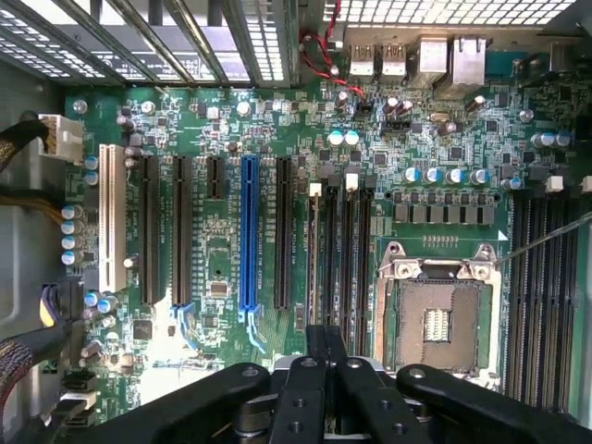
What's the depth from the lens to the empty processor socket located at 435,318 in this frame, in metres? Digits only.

0.221

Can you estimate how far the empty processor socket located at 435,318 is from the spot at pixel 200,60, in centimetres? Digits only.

20.3

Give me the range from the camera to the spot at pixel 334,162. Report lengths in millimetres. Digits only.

220

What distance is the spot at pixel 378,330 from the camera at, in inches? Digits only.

8.8

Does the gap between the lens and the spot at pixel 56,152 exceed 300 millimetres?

no

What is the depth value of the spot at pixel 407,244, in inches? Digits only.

8.7

